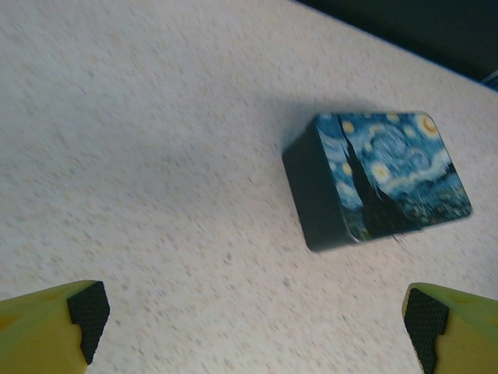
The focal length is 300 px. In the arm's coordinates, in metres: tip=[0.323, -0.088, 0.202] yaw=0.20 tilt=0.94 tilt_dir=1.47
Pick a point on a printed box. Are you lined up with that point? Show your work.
Printed box: at (389, 175)
Where the gripper would land if lowered vertically: (170, 310)
Error right in the picture ≈ 0.189 m
Error up in the picture ≈ 0.125 m
Picture right, in the arm's axes = (cos(yaw), sin(yaw)) = (cos(0.20), sin(0.20)) = (0.980, 0.199)
Picture up, in the arm's axes = (-sin(yaw), cos(yaw)) = (-0.199, 0.980)
Move = error right × picture right + error up × picture up = 0.189 × (0.980, 0.199) + 0.125 × (-0.199, 0.980) = (0.160, 0.160) m
Goal = tip + move = (0.323, -0.088) + (0.160, 0.160) = (0.483, 0.072) m
Distance to move = √(0.160² + 0.160²) = 0.226 m
Lined up (within 0.02 m)? 0.226 ≥ 0.02, so no
